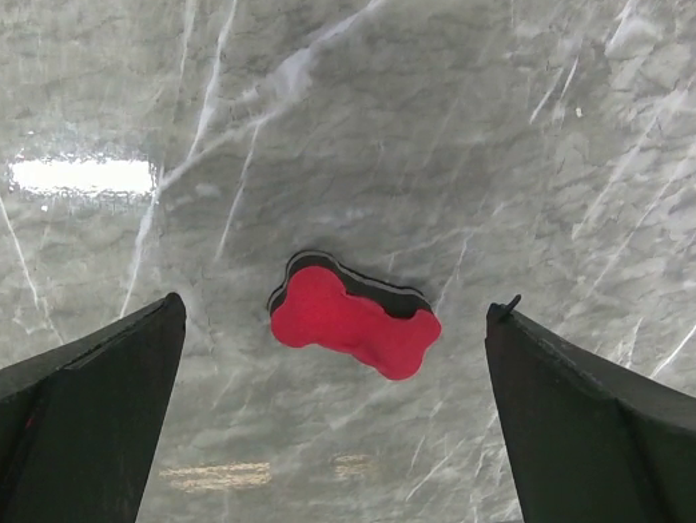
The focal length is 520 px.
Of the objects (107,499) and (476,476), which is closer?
(107,499)

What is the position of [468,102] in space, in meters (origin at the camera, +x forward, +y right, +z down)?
(0.209, 0.048, -0.064)

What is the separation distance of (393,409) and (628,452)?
0.680 feet

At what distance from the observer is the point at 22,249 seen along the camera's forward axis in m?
0.20

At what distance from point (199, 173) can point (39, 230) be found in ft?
0.21

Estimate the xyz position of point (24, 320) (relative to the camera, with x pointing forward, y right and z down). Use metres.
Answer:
(0.214, -0.132, 0.024)

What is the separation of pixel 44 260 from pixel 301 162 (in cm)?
10.7

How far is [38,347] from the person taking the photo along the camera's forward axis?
220 mm

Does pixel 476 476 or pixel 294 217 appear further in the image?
pixel 476 476

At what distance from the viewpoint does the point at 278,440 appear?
0.27 meters

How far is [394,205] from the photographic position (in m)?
0.22

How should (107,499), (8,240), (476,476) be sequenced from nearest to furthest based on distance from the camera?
(107,499), (8,240), (476,476)

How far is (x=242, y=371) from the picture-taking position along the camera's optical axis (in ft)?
0.80

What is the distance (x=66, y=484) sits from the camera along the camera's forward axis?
0.298 ft

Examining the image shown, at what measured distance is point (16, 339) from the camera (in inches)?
8.53

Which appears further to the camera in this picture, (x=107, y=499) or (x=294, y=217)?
(x=294, y=217)

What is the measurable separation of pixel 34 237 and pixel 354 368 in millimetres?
149

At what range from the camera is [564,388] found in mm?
94

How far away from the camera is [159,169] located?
19.8 centimetres

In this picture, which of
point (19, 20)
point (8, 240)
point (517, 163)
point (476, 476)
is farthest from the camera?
point (476, 476)

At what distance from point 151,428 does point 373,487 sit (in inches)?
7.81

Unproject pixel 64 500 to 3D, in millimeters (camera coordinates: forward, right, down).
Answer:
(91, -49, 41)

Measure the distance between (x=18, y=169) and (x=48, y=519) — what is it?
0.14 m
